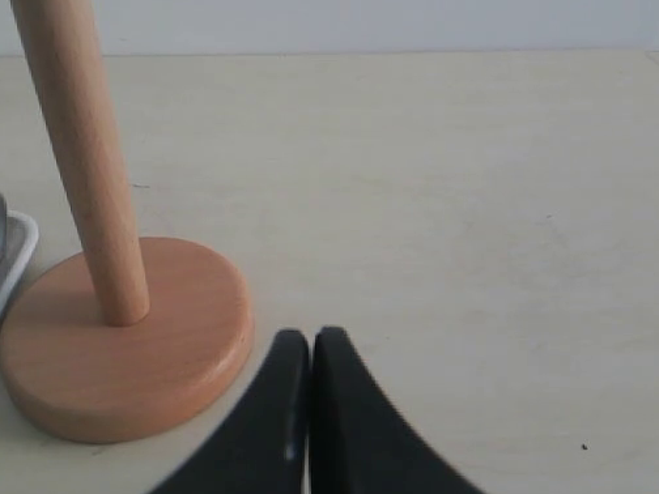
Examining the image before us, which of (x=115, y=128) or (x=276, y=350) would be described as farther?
(x=115, y=128)

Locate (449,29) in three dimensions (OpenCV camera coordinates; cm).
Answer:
(12.1, -22.0, 64.2)

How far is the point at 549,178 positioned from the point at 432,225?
10.8cm

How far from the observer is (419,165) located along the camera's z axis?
487 mm

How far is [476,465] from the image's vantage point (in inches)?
11.60

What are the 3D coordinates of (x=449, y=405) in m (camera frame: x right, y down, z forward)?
(0.057, 0.076, 0.318)

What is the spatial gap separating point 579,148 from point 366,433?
47.4cm

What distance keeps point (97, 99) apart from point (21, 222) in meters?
0.21

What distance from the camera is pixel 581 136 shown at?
0.52 meters

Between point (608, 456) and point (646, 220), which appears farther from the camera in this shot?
point (646, 220)

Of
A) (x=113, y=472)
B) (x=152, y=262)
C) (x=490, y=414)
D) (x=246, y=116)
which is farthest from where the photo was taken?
(x=246, y=116)

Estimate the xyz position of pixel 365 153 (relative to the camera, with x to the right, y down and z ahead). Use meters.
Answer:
(0.028, -0.073, 0.501)

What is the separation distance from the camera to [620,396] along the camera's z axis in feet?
1.06

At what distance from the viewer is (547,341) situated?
0.35 meters

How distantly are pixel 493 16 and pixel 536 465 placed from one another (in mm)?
476

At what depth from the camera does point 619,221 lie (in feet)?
1.42

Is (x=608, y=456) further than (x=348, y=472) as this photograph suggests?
Yes

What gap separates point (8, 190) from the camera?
0.46 m

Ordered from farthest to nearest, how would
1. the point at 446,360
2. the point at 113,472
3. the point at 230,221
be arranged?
the point at 230,221 → the point at 446,360 → the point at 113,472

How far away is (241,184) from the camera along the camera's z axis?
0.47 metres

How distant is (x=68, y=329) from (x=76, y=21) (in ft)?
0.55

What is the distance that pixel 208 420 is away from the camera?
0.31 meters

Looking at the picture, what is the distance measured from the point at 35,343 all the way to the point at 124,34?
1.356 ft
